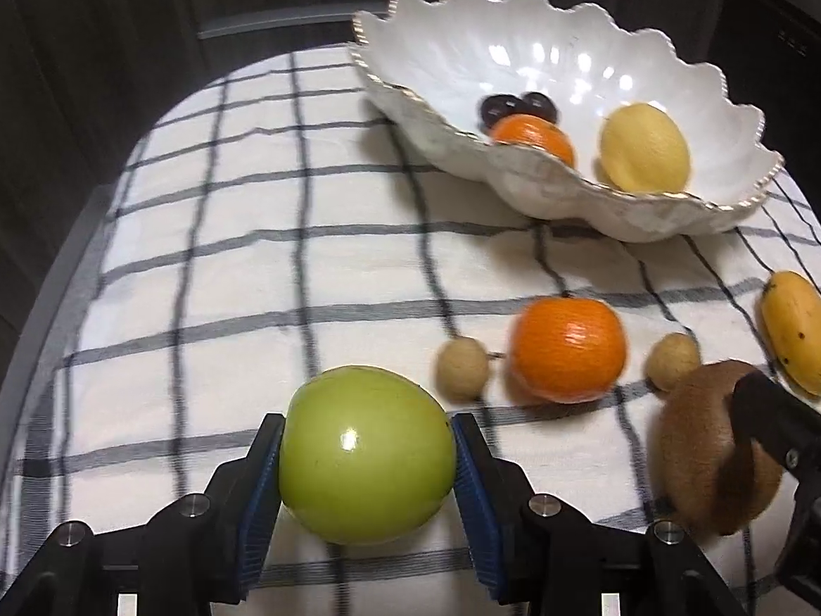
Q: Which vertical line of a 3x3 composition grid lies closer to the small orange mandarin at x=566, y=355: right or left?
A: right
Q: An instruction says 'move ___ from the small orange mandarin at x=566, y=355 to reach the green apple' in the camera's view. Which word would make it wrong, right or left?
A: right
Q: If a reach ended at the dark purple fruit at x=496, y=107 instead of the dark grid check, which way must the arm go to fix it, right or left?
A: left
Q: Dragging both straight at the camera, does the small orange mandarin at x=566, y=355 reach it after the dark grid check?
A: no
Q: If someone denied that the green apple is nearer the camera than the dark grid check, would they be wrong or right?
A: wrong
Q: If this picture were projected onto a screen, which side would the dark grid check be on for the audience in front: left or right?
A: left
